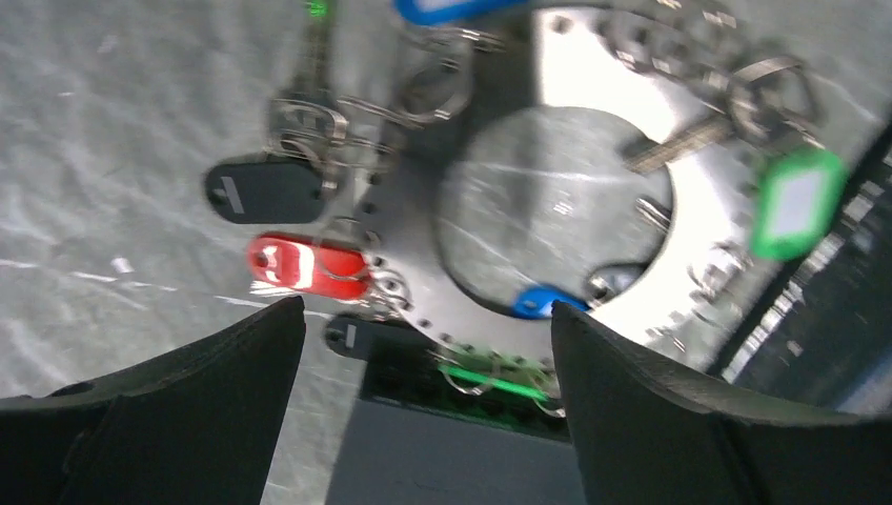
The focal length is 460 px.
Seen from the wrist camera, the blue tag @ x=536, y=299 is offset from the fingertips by 4.3 centimetres right.
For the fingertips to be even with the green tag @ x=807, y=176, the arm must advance 3.4 centimetres.
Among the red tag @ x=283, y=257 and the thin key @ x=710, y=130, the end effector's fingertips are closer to the red tag.
